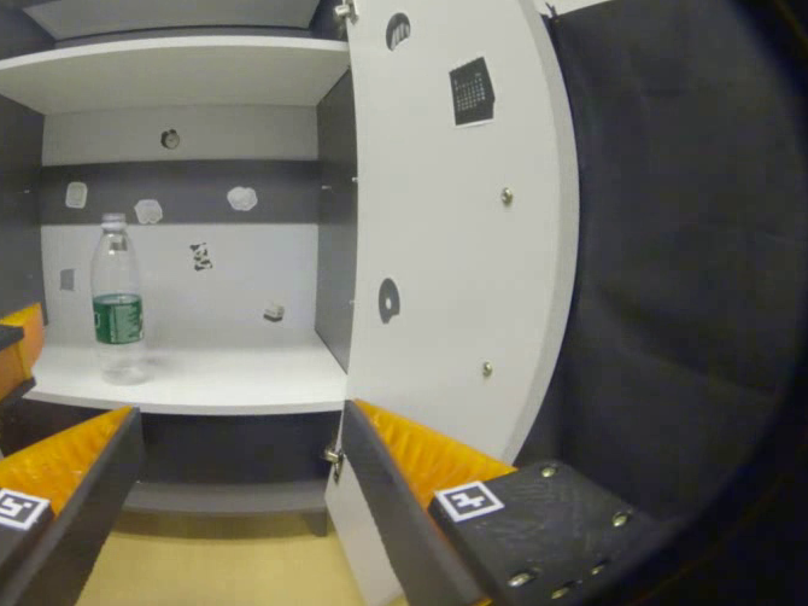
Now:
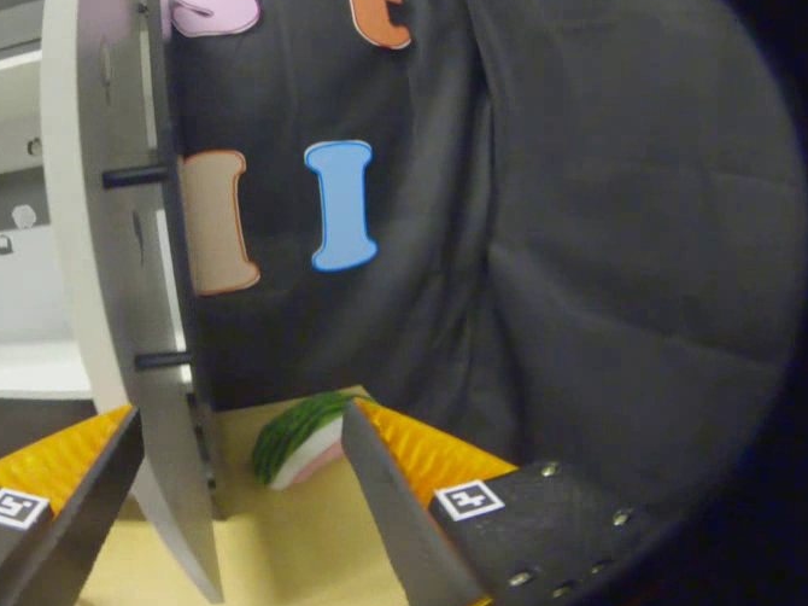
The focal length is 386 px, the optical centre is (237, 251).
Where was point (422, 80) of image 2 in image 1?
hidden
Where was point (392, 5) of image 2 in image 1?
hidden
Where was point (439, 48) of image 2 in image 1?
hidden
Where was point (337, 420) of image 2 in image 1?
hidden
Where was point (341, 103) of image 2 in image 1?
hidden
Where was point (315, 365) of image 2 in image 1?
hidden
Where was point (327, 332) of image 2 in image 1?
hidden
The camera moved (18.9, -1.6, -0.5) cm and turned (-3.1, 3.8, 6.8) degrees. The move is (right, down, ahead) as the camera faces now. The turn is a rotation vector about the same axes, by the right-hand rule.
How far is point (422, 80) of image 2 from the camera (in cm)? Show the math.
In image 1: hidden, so can't triangulate
Depth by eye ≈ 72.6 cm
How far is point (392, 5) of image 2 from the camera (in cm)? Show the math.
In image 1: hidden, so can't triangulate
Depth by eye ≈ 69.5 cm
